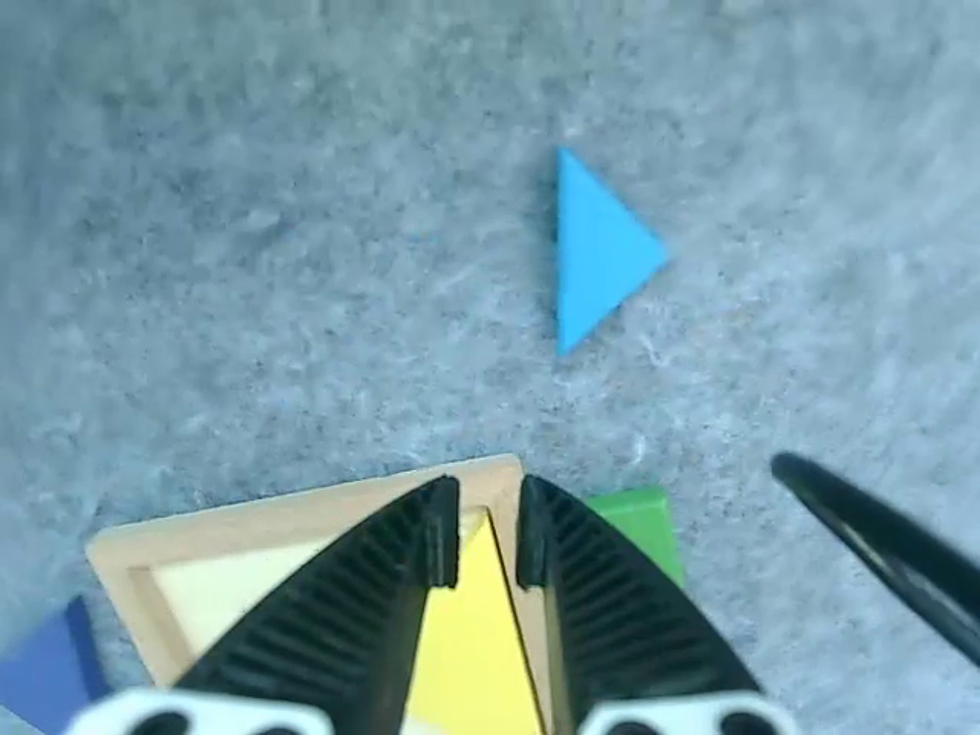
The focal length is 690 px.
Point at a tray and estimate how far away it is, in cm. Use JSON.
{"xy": [245, 535], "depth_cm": 18.5}
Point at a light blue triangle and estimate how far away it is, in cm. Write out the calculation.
Location: (602, 254)
Edge pixels: (558, 251), (665, 251)
Apparent size = 665 - 558 = 107 px
Real size: about 2.3 cm
Distance from the camera = focal length * real size / apparent size = 690 * 2.3 / 107 = 14.8 cm
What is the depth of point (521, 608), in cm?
18.8
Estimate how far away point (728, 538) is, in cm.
18.6
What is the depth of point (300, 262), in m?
0.165
